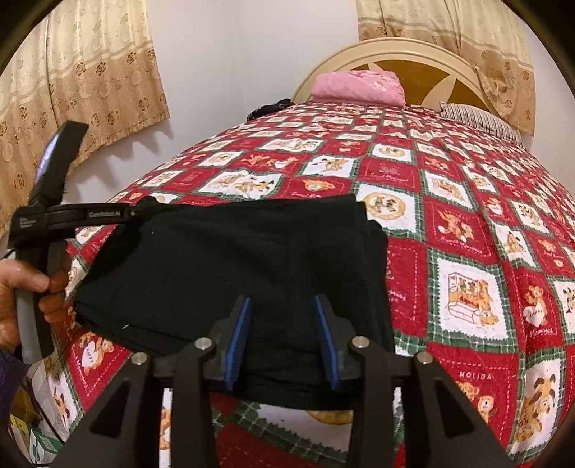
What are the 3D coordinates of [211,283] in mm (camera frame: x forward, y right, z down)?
(159, -52, 27)

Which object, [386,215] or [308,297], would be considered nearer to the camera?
[308,297]

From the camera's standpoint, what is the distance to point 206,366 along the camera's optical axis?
6.7cm

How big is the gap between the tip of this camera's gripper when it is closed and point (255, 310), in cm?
1.9

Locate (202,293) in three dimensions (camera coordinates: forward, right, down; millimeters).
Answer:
(154, -58, 34)

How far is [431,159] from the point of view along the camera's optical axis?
1.044 ft

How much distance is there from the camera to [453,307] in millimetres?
122

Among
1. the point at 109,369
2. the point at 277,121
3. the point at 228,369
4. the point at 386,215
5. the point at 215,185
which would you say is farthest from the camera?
the point at 277,121

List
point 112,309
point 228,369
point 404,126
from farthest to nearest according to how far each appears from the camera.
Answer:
1. point 404,126
2. point 112,309
3. point 228,369

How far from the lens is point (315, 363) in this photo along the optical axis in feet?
0.351

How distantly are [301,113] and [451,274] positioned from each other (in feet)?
2.776

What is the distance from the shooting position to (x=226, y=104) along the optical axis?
4.605 ft

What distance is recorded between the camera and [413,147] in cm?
37.6

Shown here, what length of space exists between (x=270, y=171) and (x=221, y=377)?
306 millimetres

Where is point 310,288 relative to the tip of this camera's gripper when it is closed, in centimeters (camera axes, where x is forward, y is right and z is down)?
(1.2, 1.8, -0.9)

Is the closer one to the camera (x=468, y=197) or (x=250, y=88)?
(x=468, y=197)

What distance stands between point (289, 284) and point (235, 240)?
6.2cm

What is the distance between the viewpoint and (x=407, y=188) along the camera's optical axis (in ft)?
0.805

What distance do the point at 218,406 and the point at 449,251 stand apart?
21.8cm

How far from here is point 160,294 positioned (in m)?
0.157

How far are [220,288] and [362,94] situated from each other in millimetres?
1221

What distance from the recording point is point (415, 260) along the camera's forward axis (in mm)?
161

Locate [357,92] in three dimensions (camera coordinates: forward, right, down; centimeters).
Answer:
(92.0, 40.8, -81.7)

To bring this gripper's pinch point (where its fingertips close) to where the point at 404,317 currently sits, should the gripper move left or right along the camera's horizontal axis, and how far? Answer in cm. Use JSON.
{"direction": "right", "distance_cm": 8.2}

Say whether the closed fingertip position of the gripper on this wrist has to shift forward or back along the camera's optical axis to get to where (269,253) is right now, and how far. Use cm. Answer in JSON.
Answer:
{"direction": "forward", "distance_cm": 4.0}

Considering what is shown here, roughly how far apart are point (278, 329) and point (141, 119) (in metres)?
1.348

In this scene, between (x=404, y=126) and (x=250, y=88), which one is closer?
(x=404, y=126)
